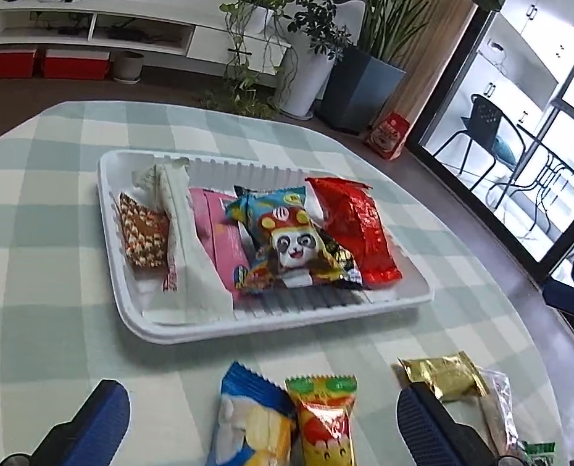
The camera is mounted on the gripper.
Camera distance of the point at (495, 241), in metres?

2.176 m

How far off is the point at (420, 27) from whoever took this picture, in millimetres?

2006 mm

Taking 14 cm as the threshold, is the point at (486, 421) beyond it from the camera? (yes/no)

Yes

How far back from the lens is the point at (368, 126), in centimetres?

242.7 cm

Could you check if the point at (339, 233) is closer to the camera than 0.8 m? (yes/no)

Yes

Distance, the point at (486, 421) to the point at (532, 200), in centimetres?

349.6 cm

